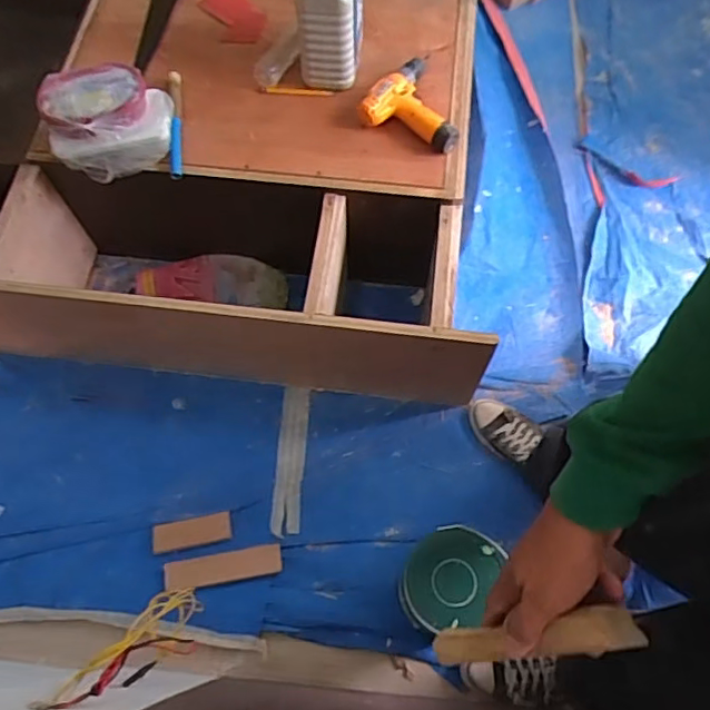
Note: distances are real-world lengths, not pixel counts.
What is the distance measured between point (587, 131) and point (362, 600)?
51.20 inches

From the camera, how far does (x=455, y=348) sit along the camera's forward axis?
3.555 feet

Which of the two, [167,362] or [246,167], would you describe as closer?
[246,167]

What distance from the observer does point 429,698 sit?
1069 mm

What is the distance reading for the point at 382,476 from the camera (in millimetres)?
1282

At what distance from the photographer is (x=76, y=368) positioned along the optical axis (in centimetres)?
135.3

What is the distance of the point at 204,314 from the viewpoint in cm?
108.9

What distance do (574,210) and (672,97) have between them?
1.601 feet

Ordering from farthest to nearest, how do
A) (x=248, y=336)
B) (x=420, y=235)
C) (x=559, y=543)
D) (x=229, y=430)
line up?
(x=420, y=235), (x=229, y=430), (x=248, y=336), (x=559, y=543)

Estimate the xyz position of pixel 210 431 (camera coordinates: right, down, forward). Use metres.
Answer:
(-0.303, 0.160, 1.304)

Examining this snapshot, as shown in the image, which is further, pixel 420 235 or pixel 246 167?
pixel 420 235

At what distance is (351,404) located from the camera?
134.5 centimetres

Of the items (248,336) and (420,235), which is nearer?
(248,336)

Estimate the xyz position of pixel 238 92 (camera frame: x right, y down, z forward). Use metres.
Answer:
(-0.234, -0.527, 1.247)

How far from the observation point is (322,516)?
49.03 inches

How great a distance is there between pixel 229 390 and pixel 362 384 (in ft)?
0.948

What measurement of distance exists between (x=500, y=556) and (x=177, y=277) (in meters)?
0.908

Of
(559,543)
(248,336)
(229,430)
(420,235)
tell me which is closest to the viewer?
(559,543)

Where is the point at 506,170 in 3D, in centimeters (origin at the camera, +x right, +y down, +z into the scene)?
(38.3, -46.4, 156.3)

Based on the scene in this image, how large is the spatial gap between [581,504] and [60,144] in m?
1.083

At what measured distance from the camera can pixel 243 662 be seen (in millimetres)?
1129

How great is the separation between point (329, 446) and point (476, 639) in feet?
2.645

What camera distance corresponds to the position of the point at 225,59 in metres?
1.293
